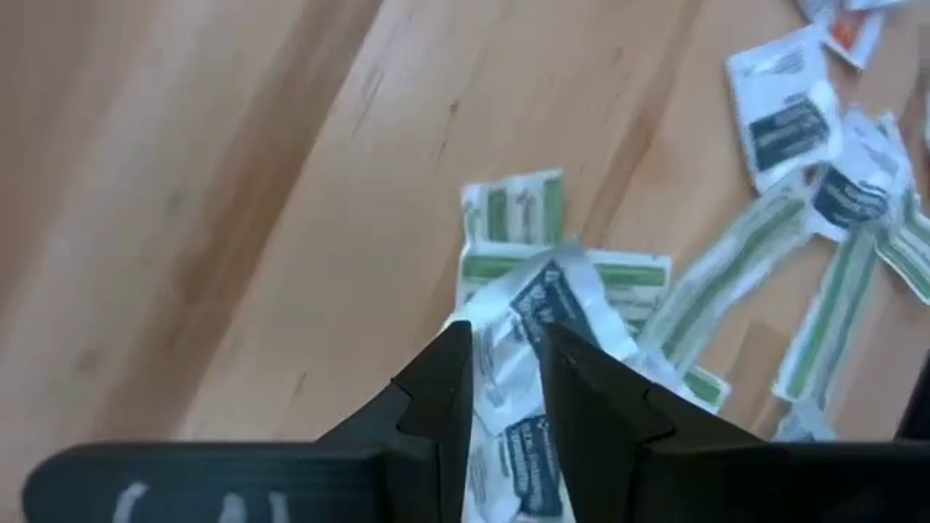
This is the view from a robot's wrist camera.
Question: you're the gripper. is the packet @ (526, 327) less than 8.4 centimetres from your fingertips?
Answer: yes

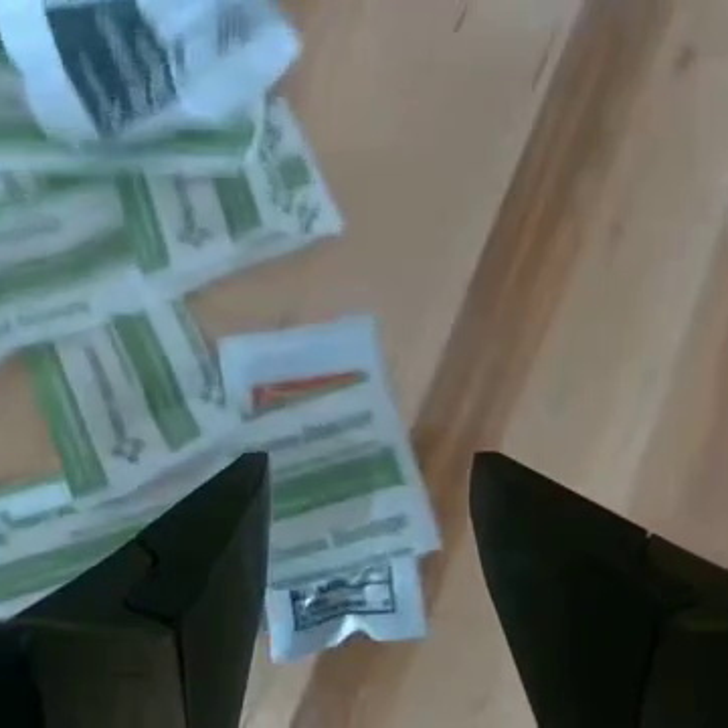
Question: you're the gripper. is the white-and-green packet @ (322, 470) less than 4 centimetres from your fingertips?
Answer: yes

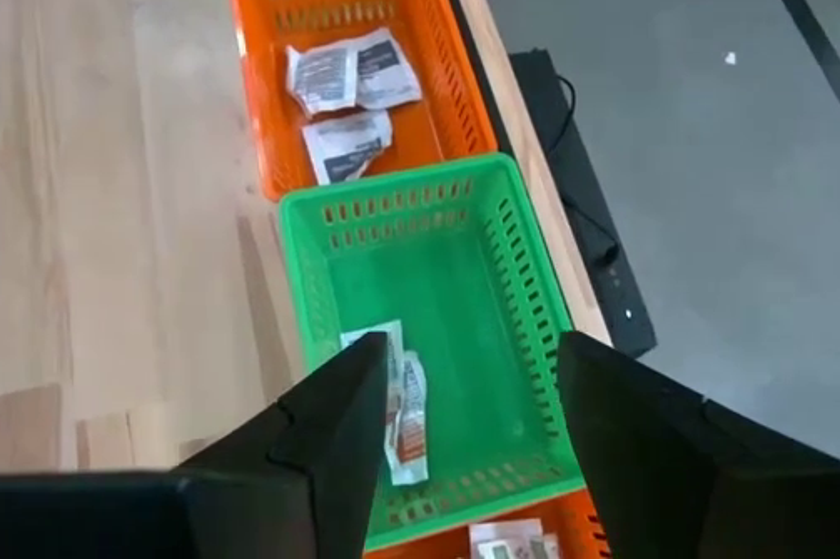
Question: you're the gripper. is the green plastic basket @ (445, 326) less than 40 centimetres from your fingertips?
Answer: yes

